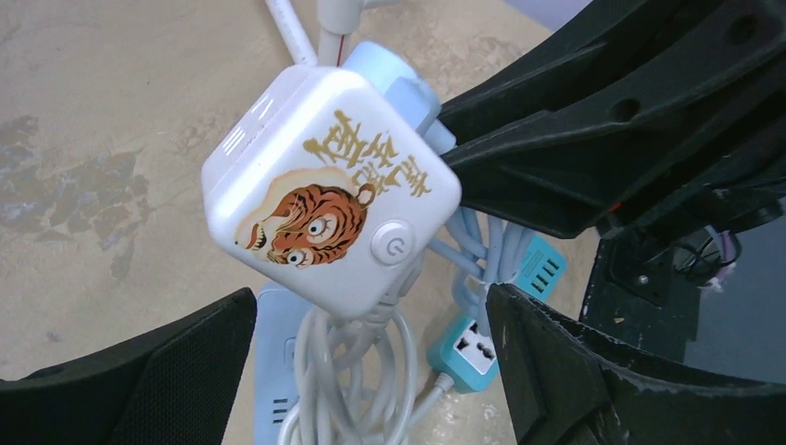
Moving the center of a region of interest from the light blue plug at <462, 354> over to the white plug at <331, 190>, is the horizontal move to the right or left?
left
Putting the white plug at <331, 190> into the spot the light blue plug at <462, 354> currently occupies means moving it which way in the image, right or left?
right
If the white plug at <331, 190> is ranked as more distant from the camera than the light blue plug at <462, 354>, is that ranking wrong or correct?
wrong
